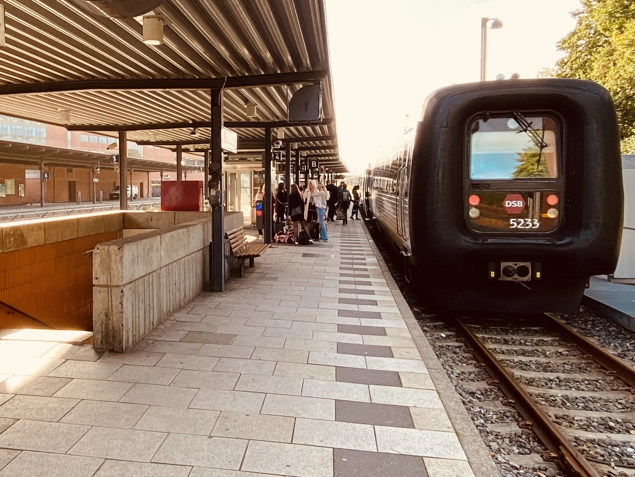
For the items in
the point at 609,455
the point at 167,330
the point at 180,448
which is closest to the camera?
the point at 180,448

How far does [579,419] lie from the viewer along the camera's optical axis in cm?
510

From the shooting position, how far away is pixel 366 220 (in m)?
27.9

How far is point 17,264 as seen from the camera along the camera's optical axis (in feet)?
26.9

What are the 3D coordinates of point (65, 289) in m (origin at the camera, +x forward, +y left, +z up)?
(9.71, 4.62, -0.91)

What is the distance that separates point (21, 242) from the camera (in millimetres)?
8239

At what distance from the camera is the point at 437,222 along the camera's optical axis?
7195 millimetres

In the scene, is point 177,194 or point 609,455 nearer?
point 609,455

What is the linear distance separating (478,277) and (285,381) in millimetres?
3334

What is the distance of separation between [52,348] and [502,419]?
428cm

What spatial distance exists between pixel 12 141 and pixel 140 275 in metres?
25.4

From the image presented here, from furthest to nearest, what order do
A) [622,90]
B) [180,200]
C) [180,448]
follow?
[622,90]
[180,200]
[180,448]

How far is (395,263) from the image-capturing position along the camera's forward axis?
1414 centimetres

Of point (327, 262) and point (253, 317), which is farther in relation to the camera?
point (327, 262)

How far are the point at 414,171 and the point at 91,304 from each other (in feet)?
20.3

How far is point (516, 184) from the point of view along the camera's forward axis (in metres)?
7.24

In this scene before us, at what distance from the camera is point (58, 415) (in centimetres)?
401

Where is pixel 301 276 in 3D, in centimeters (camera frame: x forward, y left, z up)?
(1114, 43, -71)

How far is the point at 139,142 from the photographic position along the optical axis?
2224 centimetres

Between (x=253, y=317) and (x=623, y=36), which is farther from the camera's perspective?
(x=623, y=36)

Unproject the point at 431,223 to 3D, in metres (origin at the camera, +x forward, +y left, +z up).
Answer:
(7.19, -1.31, 0.21)

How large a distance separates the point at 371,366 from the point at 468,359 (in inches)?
62.6

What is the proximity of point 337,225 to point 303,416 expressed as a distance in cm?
2221
